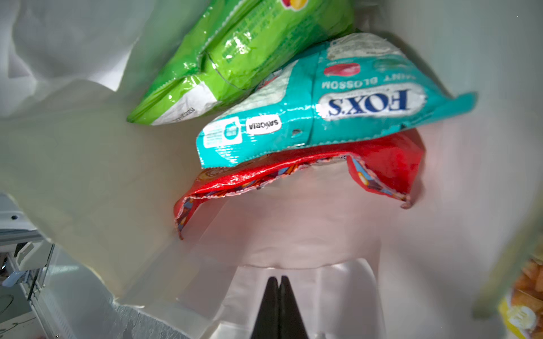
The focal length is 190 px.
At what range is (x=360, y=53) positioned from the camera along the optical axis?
0.108 metres

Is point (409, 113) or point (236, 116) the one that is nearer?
point (409, 113)

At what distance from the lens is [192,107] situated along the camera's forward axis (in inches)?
5.47

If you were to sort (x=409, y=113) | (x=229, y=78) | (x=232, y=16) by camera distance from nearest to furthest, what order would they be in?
1. (x=409, y=113)
2. (x=232, y=16)
3. (x=229, y=78)

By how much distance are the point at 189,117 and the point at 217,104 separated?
27 millimetres

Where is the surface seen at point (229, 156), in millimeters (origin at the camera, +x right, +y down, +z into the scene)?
(-30, -12, 129)

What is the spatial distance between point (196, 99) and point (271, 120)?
0.204 ft

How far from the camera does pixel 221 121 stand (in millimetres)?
120

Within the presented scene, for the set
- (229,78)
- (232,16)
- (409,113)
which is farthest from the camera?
(229,78)

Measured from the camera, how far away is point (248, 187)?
13.9 cm

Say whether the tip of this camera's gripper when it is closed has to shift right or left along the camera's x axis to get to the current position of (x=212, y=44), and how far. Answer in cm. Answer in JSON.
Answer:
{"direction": "left", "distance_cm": 3.8}

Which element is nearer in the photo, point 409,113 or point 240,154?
point 409,113

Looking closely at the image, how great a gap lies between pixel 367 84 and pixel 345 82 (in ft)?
0.036

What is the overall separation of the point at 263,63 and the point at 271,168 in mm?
63

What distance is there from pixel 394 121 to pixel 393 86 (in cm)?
1.5

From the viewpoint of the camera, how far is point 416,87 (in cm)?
8.3

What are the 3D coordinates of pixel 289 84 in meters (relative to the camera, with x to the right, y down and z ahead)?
(0.009, -0.050, 0.111)

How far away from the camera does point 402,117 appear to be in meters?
0.087

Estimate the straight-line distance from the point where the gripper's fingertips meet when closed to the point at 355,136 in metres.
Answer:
0.083

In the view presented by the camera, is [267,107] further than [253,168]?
No

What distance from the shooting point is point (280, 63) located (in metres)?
0.126

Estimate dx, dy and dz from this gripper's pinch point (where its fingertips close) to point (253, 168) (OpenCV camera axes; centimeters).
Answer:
(-1.5, -5.5, 3.9)

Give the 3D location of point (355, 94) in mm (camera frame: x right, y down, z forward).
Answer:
(41, -38, 96)

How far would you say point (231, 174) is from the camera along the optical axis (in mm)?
142

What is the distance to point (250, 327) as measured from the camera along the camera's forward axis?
14.9cm
